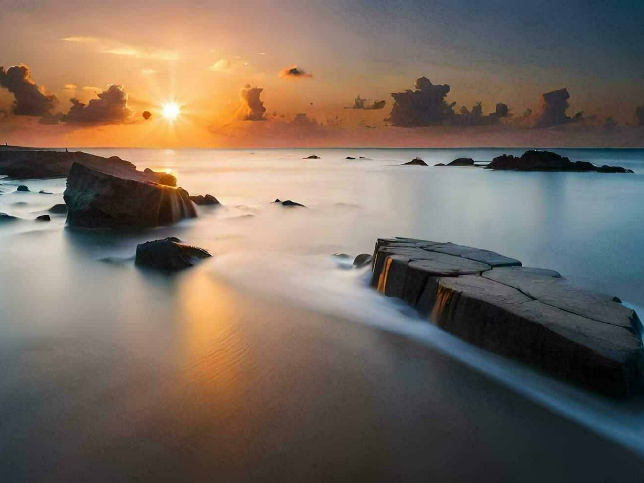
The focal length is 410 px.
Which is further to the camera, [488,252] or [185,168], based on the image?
[185,168]

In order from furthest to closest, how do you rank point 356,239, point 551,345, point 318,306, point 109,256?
1. point 356,239
2. point 109,256
3. point 318,306
4. point 551,345

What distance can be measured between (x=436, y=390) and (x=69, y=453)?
8.35 feet

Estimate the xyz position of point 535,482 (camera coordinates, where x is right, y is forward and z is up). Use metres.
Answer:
(1.20, 2.30, -1.36)

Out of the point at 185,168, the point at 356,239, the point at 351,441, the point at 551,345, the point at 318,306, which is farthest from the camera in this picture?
the point at 185,168

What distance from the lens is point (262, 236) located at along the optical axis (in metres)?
10.1

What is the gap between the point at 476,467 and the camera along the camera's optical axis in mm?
2430

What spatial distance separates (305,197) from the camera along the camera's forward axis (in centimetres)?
1996

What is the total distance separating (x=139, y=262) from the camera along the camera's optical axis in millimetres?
6952

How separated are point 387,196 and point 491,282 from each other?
53.4 feet

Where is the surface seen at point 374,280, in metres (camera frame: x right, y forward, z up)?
(0.72, 5.65, -0.54)

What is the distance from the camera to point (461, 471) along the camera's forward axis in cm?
240

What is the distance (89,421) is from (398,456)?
209 centimetres

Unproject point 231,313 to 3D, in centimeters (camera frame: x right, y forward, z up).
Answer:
(-109, 505, -88)

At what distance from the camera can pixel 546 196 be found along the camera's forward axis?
19370 millimetres

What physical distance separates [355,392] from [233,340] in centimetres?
157

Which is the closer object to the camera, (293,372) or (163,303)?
(293,372)

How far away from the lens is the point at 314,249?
862 cm

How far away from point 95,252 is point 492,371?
300 inches

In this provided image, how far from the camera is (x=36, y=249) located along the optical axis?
8480mm

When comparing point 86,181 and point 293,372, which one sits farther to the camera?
point 86,181

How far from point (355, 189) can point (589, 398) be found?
22085mm

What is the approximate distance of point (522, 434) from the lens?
270 centimetres
